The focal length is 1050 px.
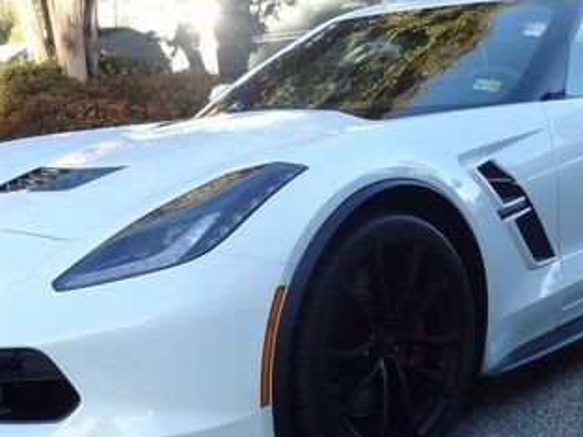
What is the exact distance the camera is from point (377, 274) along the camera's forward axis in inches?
106

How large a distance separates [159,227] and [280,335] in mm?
386

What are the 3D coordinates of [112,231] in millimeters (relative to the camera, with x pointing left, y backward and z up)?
(425, -2521, -32)

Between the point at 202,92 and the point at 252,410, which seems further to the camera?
the point at 202,92

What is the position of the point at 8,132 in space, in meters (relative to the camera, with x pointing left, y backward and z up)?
(2.24, -8.48, 0.67)

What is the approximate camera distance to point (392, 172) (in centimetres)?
274

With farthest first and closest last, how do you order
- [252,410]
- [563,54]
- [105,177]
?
[563,54]
[105,177]
[252,410]

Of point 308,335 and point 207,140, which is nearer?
point 308,335

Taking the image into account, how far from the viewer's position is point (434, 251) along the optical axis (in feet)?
9.09

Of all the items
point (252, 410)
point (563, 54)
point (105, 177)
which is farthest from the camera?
point (563, 54)

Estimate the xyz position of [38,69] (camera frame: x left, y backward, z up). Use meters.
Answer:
(2.19, -9.29, 1.28)

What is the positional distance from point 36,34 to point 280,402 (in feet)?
27.2

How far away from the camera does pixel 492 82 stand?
10.9 feet

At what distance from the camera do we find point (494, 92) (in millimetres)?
3283

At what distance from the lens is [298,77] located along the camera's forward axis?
3.88m

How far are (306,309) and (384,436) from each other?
455 mm

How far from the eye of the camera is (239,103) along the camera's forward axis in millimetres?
3943

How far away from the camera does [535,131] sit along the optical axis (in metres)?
3.15

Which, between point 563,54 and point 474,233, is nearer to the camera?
point 474,233

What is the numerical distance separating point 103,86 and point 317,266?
6.89m

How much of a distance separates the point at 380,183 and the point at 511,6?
51.2 inches

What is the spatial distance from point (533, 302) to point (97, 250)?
1323 millimetres

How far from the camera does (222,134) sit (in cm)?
312
